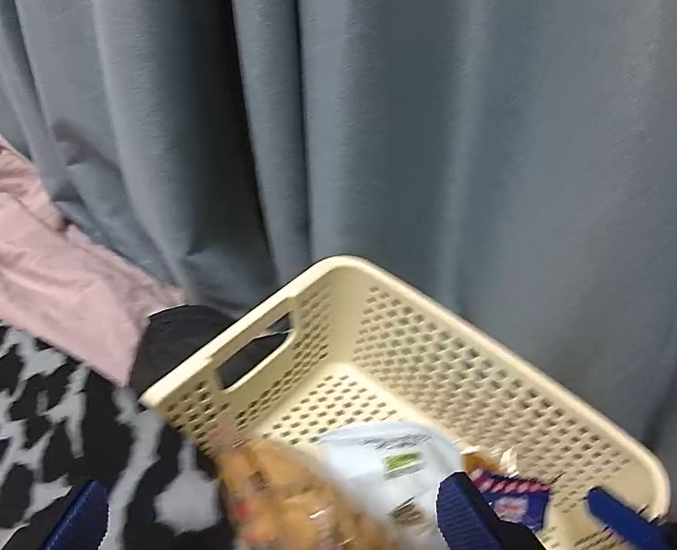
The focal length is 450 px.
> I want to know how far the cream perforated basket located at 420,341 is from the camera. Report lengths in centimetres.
approx. 31.0 centimetres
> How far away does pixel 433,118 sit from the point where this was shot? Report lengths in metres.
approx. 0.297 metres
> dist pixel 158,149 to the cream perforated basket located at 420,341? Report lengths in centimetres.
approx. 23.7 centimetres
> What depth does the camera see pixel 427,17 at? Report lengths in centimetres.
approx. 24.3 centimetres
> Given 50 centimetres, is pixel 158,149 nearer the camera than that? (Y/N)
Y
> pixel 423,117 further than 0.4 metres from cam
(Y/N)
N
